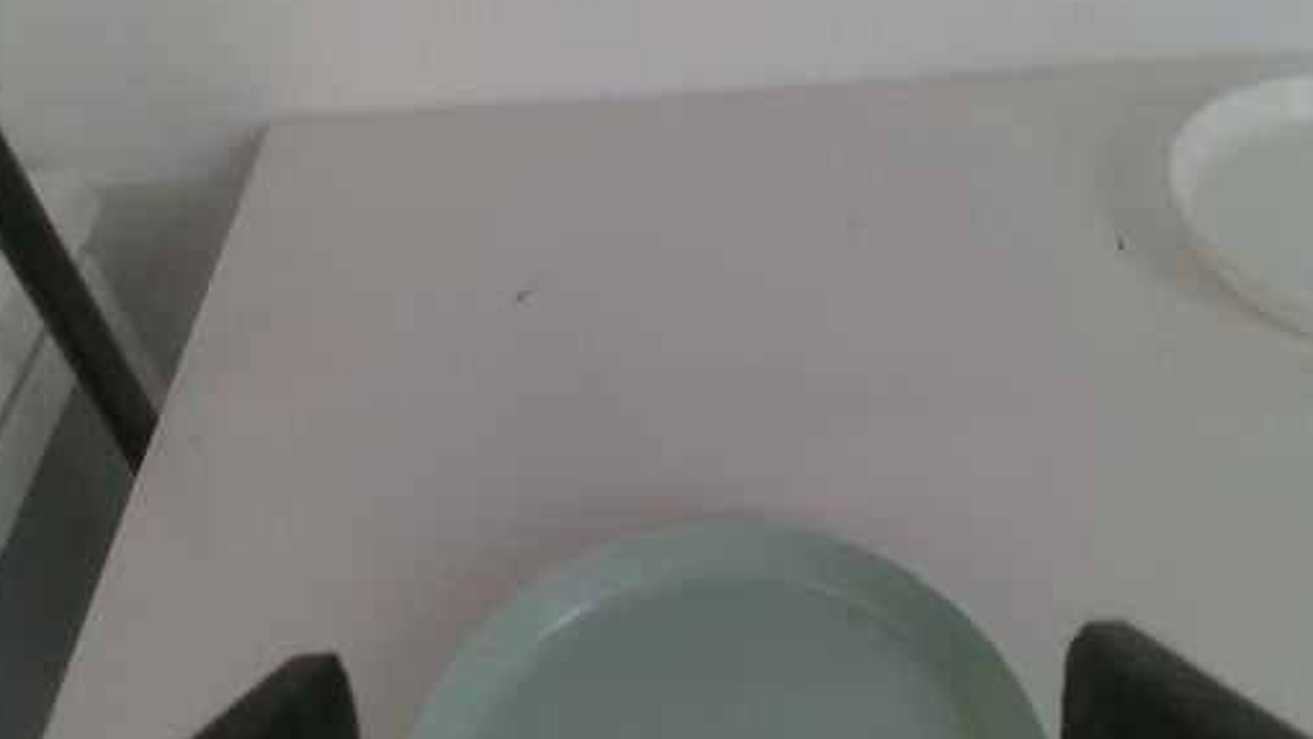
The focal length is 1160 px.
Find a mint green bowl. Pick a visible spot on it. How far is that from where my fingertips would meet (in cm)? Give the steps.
Where the fingertips would meet: pixel (720, 729), depth ≈ 11.9 cm
Mint green bowl: pixel (722, 714), depth ≈ 36.1 cm
Forward = object depth - fingertip depth = 36.1 - 11.9 = 24.2 cm
Right of the fingertips ≈ 0.9 cm
Down from the fingertips ≈ 5.8 cm
Distance = √(forward² + right² + down²) = √(24.2² + 0.9² + 5.8²) = 24.9 cm
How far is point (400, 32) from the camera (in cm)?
58.6
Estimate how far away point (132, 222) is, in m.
0.67
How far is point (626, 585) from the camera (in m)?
0.39
